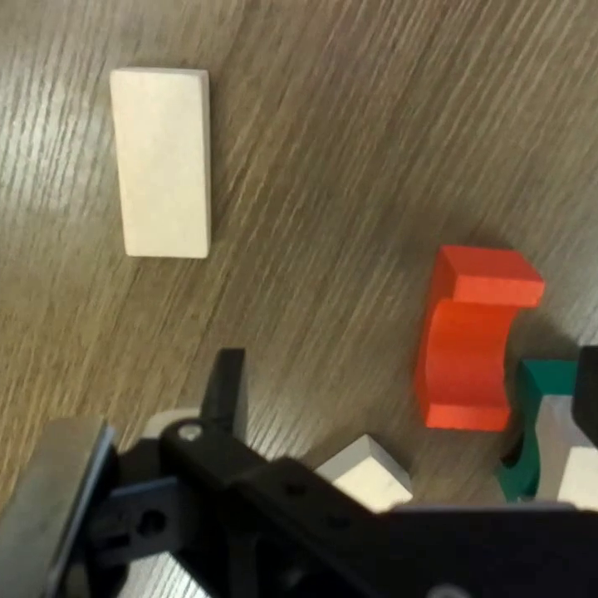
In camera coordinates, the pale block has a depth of 19 centimetres.
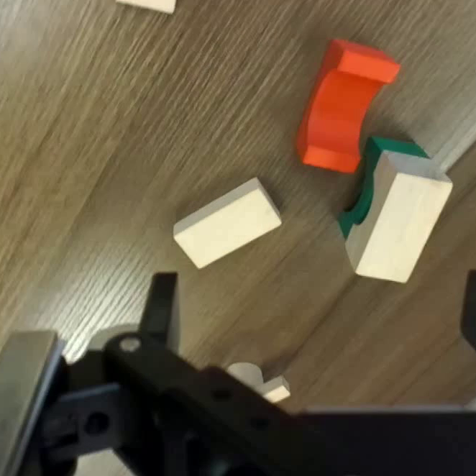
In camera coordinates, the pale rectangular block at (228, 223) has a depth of 31 centimetres.
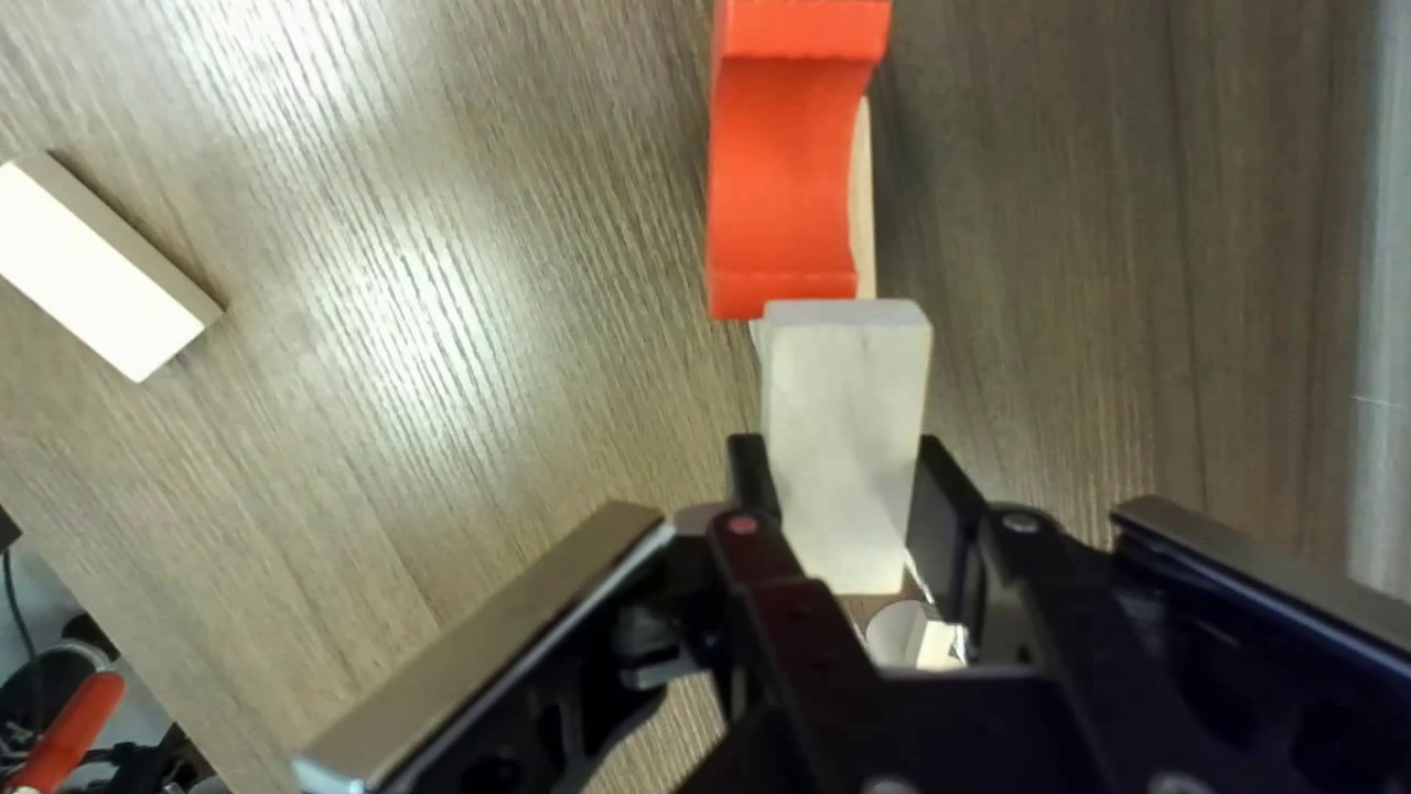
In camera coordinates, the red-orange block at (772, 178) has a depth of 17 centimetres.
